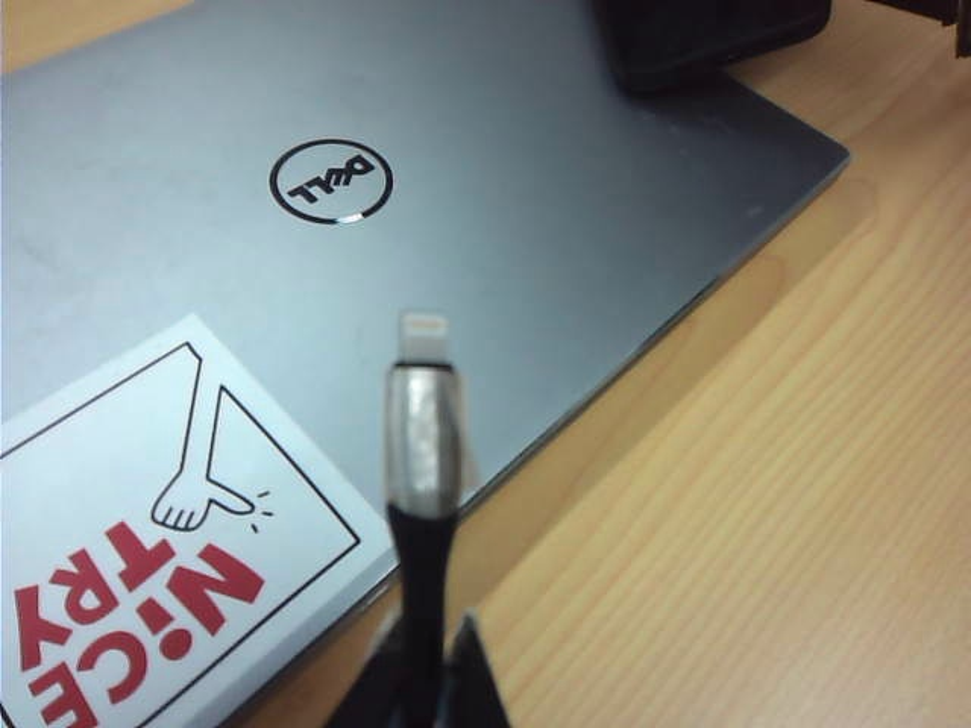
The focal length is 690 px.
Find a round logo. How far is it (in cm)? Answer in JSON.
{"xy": [328, 181], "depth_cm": 23.2}
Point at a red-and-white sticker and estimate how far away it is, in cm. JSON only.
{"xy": [187, 539], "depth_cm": 16.4}
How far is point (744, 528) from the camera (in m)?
0.200
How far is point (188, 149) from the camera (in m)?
0.234
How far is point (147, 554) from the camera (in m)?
0.161
